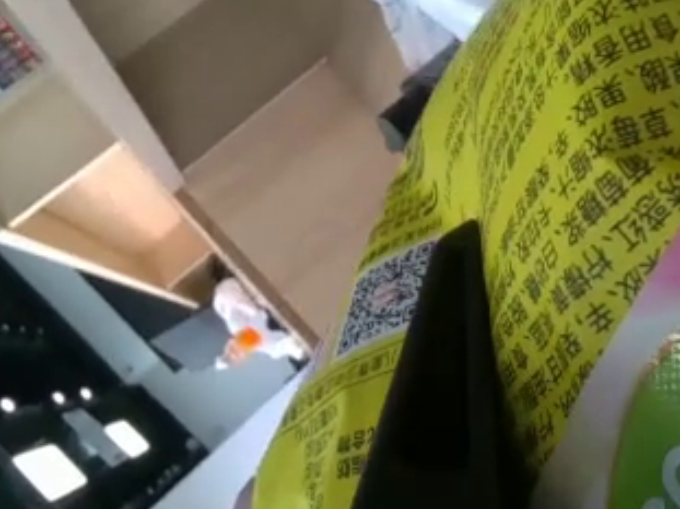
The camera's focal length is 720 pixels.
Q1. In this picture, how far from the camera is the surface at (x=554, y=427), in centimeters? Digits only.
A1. 8

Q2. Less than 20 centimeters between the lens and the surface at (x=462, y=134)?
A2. Yes.

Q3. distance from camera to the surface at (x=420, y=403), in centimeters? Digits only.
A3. 9

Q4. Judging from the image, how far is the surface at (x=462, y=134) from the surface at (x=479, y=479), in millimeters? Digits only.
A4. 63

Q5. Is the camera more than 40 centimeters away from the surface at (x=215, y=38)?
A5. Yes.

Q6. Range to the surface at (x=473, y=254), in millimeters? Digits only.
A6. 106

